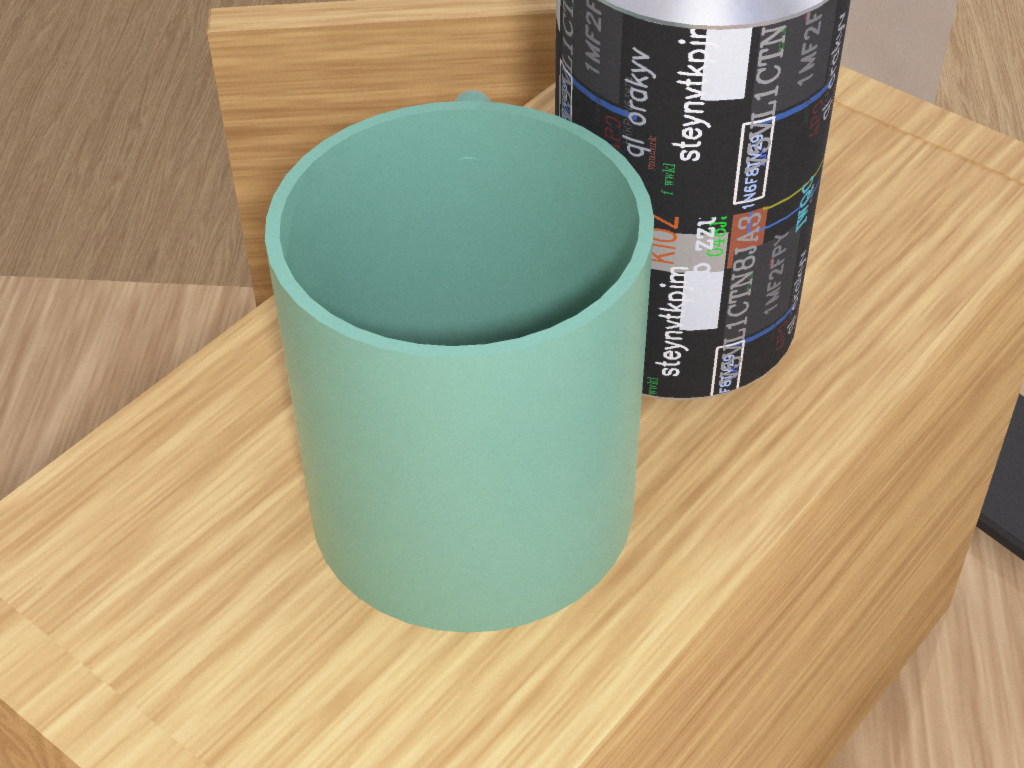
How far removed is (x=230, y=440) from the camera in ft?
1.332

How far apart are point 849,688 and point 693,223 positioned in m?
0.237

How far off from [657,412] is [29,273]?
171.6 centimetres

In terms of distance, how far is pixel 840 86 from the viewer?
0.506m

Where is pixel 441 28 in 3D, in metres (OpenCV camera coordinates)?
(-0.024, -0.122, 0.540)

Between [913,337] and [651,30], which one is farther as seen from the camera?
[913,337]

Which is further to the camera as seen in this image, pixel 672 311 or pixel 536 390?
pixel 672 311

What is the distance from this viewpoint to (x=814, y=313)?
0.436m

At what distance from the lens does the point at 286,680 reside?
0.356 m

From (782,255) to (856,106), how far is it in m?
0.136

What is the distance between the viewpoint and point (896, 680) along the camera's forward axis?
0.602 metres

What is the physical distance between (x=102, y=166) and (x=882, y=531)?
1830 millimetres

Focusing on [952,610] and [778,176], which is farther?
[952,610]

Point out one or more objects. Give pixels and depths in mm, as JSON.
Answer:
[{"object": "mug", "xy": [465, 432], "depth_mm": 314}]

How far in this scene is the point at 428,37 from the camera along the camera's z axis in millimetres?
542

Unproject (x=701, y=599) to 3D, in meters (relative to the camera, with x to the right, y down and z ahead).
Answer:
(0.044, 0.051, 0.370)

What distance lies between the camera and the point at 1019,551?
63.7 cm

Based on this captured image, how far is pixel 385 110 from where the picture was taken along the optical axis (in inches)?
22.17
